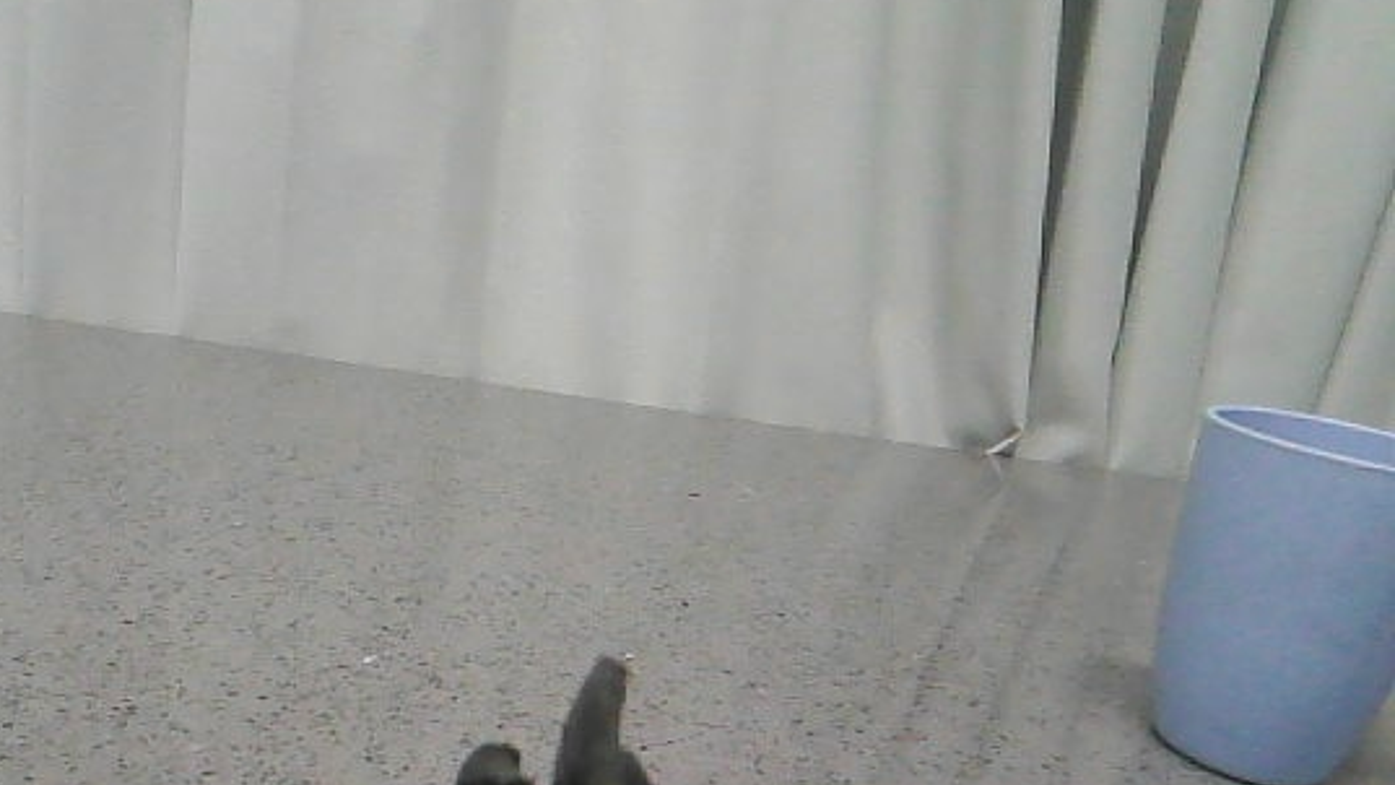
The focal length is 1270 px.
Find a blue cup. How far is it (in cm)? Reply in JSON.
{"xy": [1276, 619], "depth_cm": 37.3}
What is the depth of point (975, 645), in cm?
47.6
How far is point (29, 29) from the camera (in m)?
0.712
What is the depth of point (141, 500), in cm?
50.0
